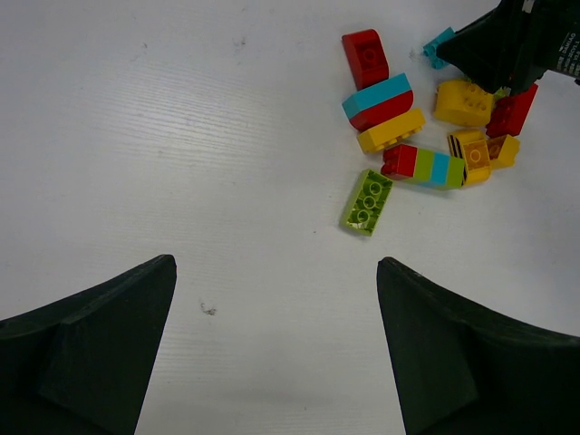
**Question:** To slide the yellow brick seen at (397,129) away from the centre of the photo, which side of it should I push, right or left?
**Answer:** Left.

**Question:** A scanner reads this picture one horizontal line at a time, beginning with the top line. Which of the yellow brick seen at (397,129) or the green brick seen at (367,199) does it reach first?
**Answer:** The yellow brick.

